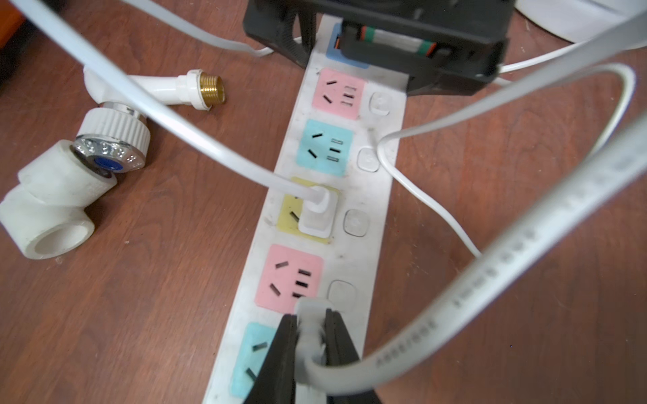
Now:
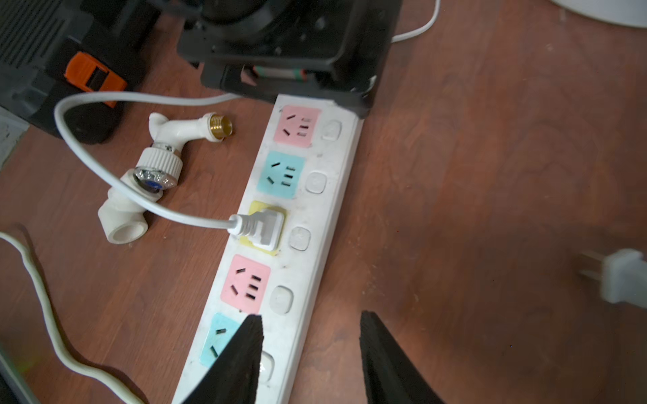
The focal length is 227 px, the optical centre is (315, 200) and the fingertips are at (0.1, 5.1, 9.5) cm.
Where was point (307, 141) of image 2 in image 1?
[354, 112]
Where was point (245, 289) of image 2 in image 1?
[290, 287]
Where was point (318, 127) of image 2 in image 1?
[366, 98]
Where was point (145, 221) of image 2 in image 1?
[90, 219]
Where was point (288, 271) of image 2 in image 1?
[346, 261]
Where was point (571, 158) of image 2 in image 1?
[550, 139]
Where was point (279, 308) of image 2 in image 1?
[341, 306]
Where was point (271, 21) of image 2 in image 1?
out of view
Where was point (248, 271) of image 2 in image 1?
[293, 264]
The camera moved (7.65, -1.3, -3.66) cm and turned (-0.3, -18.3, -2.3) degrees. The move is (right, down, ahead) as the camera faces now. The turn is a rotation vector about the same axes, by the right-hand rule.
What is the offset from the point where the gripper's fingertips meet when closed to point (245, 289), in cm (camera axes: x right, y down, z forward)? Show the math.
In image 1: (290, 287)
Lens distortion: small
Corrected for the turn = (290, 287) rotated by (0.3, 18.3, 2.3) degrees = (360, 287)
Parallax in x = 360 - 245 = 115 px
Pixels from centre = 360 - 315 = 45 px
Depth = (focal length * move right - pixels from centre * move ahead) / parallax = (227 * 7.65 - 45 * (-3.66)) / 115 = (1736.55 - (-164.7)) / 115 = 1901.25 / 115 = 16.5 cm
Right of the camera ≈ -5.1 cm
Down from the camera ≈ 6.0 cm
Offset = (right, down, depth) - fingertips = (-5.1, 6.0, 16.5) - (0.1, 5.1, 9.5) = (-5.2, 0.9, 7.0) cm
Would the fingertips close on that exact spot? no
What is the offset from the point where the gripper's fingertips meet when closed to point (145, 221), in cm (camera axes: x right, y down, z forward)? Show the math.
In image 1: (90, 219)
Lens distortion: small
Corrected for the turn = (90, 219) rotated by (0.3, 18.3, 2.3) degrees = (202, 208)
Parallax in x = 202 - 145 = 57 px
Pixels from centre = 202 - 315 = -113 px
Depth = (focal length * move right - pixels from centre * move ahead) / parallax = (227 * 7.65 - (-113) * (-3.66)) / 57 = (1736.55 - 413.58) / 57 = 1322.97 / 57 = 23.2 cm
Right of the camera ≈ -17.4 cm
Down from the camera ≈ 2.0 cm
Offset = (right, down, depth) - fingertips = (-17.4, 2.0, 23.2) - (0.1, 5.1, 9.5) = (-17.5, -3.1, 13.7) cm
Would the fingertips close on that exact spot? no
